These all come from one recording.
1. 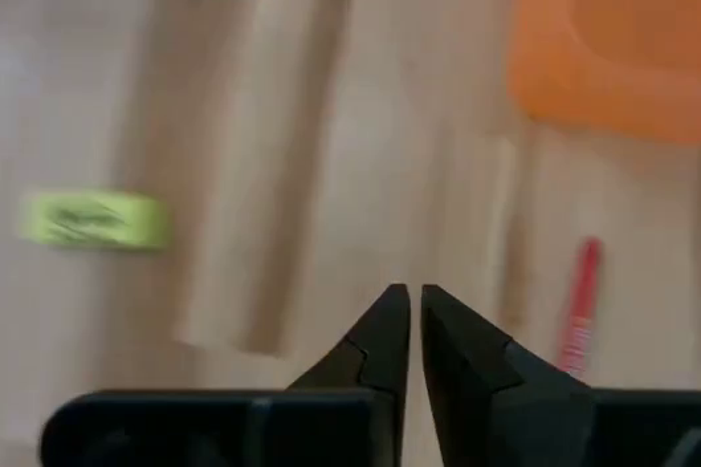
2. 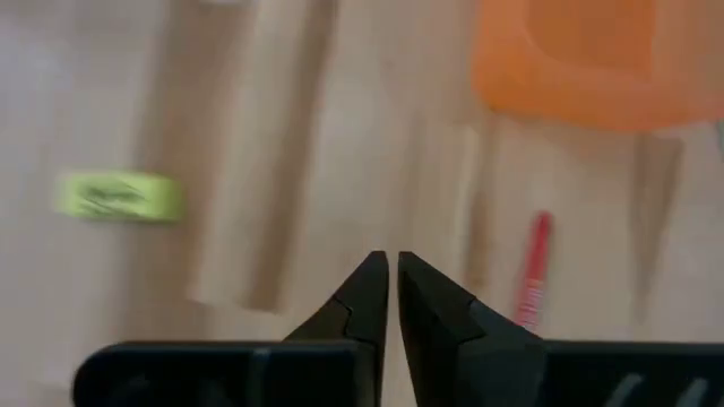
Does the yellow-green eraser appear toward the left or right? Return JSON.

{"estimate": "left"}

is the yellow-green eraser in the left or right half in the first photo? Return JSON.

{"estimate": "left"}

